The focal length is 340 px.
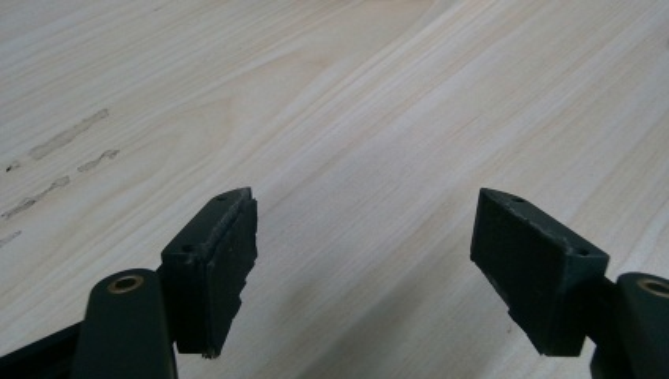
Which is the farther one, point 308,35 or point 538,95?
point 308,35

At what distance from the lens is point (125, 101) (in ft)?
0.568

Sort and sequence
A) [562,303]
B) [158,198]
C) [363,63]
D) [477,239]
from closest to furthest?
[562,303], [477,239], [158,198], [363,63]

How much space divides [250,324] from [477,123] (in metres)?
0.129

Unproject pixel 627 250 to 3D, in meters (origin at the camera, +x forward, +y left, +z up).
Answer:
(0.128, -0.111, -0.023)

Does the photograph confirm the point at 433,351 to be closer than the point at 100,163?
Yes

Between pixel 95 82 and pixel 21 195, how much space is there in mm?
68

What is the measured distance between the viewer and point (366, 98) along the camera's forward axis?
167mm

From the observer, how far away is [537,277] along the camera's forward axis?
0.074m

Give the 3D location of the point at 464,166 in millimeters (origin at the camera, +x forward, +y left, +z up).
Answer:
(147, -57, 10)

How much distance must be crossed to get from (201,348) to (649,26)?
25.7 centimetres

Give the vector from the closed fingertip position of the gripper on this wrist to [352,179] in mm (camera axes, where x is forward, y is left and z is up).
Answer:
(34, 2, 11)

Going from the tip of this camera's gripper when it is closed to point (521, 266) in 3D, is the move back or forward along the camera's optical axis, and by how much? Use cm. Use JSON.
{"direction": "back", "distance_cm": 3.4}

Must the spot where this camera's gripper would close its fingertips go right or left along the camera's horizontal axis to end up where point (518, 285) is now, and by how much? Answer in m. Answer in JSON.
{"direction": "right", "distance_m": 0.033}

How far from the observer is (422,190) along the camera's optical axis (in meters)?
0.143

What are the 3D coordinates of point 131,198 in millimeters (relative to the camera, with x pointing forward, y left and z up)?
(147, 87, -4)

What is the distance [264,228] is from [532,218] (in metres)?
0.095

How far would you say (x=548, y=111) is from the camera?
15.9 centimetres

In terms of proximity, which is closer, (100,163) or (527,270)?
(527,270)

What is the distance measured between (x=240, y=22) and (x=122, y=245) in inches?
5.41

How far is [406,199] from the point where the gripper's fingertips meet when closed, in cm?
3.5

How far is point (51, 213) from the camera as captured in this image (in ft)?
0.474

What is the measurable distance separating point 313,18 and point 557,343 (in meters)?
0.191

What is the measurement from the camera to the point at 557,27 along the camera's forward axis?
0.186m

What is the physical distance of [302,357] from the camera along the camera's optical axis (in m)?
0.115

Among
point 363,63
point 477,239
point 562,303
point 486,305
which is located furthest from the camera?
point 363,63

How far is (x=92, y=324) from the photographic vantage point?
0.179 ft
